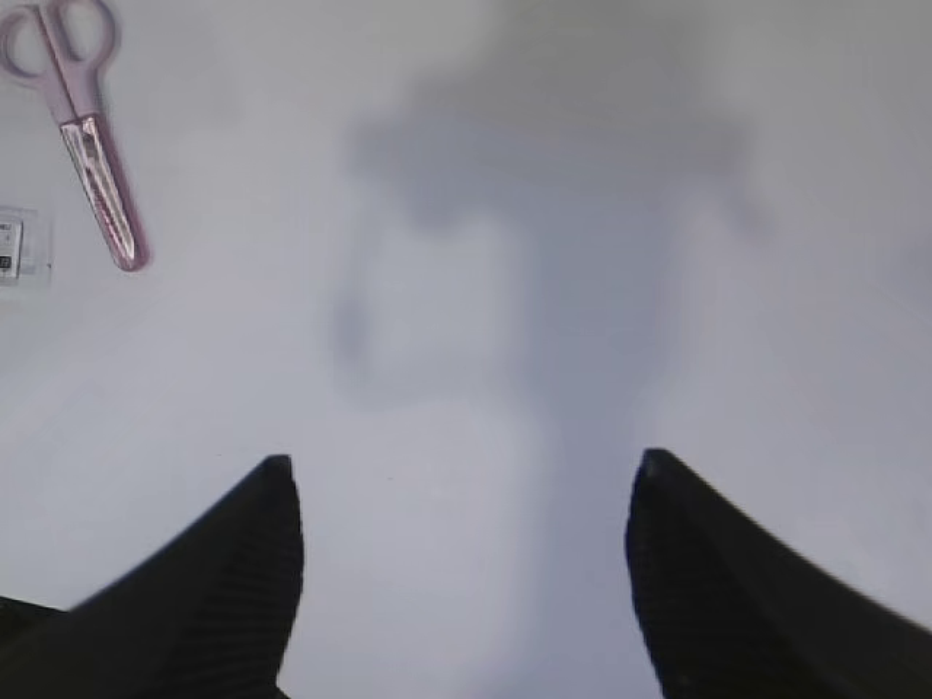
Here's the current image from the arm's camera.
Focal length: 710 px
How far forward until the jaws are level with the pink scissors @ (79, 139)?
22.6 cm
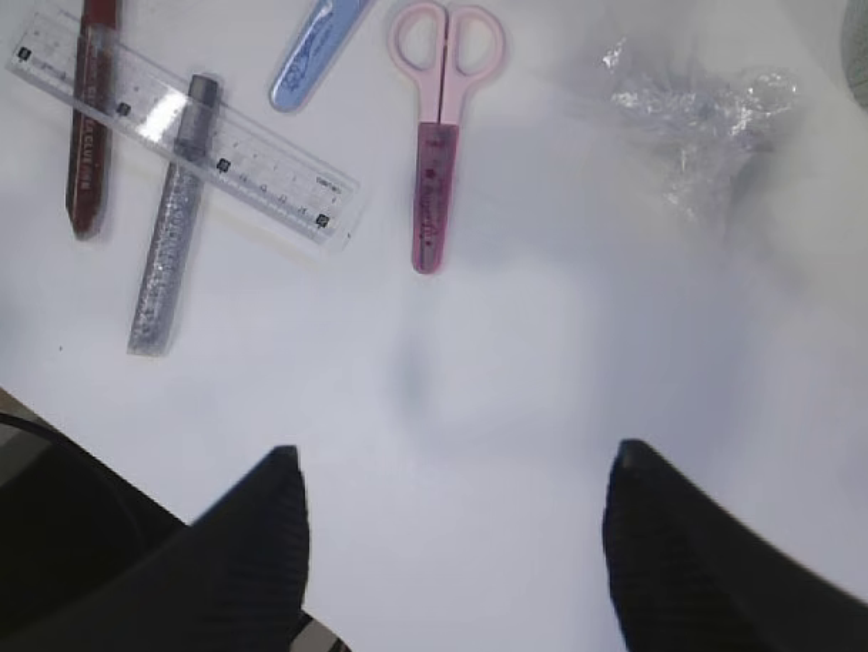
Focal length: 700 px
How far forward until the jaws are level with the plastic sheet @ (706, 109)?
23.1 cm
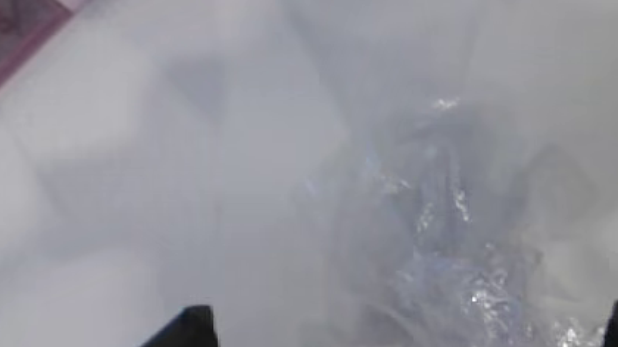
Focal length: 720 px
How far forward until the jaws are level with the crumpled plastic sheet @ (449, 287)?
6.1 cm
